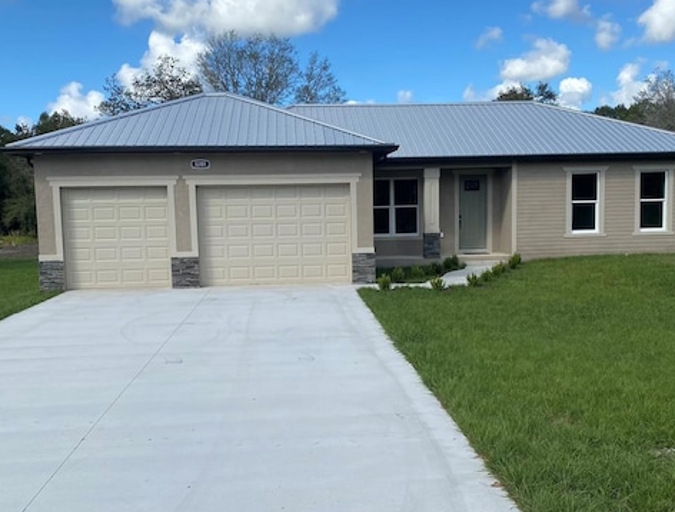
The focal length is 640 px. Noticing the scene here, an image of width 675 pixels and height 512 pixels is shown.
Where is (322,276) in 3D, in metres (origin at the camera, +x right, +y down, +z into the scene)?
(-0.32, 0.44, 13.71)

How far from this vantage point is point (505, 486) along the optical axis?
3942 mm

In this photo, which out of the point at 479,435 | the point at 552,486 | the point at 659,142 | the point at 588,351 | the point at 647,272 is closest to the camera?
the point at 552,486

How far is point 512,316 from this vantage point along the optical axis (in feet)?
30.3

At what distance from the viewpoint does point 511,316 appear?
9231 mm

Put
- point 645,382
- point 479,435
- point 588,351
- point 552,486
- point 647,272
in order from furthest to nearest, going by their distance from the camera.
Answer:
1. point 647,272
2. point 588,351
3. point 645,382
4. point 479,435
5. point 552,486

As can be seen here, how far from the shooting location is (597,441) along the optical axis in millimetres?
4470

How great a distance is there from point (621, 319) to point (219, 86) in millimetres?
35167

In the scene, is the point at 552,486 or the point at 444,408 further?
the point at 444,408

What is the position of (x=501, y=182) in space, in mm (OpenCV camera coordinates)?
(4604, -2074, 17836)

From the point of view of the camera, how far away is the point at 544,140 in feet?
57.3

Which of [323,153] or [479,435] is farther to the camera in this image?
[323,153]

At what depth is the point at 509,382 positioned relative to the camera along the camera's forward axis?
5.84 meters

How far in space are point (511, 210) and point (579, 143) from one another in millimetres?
2662

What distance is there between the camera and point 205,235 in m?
13.4

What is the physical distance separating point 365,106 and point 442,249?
624cm

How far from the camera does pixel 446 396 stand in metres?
5.63

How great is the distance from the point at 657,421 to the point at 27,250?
33.3m

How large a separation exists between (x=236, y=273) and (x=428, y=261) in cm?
565

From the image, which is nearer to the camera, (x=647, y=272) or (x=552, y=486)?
(x=552, y=486)

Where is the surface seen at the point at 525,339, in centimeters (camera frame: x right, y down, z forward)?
(226, 100, 767)

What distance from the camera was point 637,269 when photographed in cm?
1343

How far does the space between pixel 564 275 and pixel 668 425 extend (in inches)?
367
